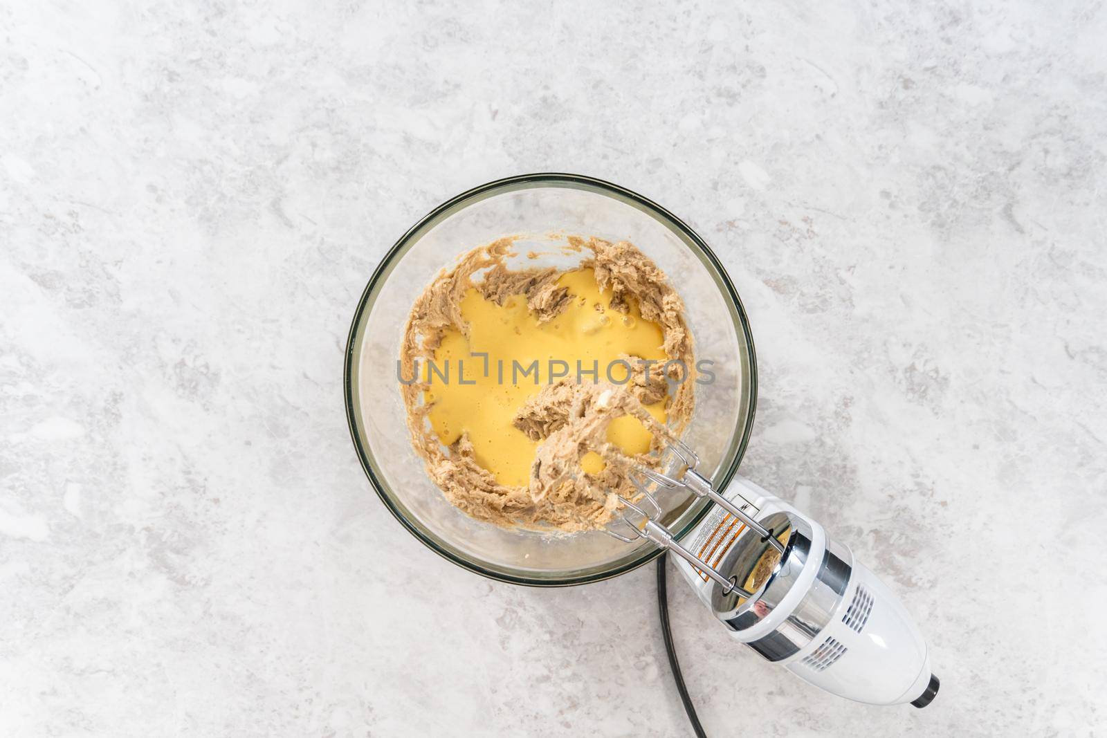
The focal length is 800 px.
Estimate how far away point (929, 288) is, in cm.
59.8
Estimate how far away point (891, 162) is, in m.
0.595
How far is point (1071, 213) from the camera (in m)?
0.597
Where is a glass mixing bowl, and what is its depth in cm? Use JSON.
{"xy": [548, 230], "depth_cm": 54.7}
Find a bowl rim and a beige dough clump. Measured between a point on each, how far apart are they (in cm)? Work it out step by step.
Bowl rim: pixel (481, 195), depth ≈ 51.6 cm
Beige dough clump: pixel (553, 403), depth ≈ 53.7 cm
Difference across the image ≈ 14.3 cm
Depth difference = 53.7 - 51.6 = 2.1 cm
Distance = √(difference across the image² + depth difference²) = √(14.3² + 2.1²) = 14.5 cm
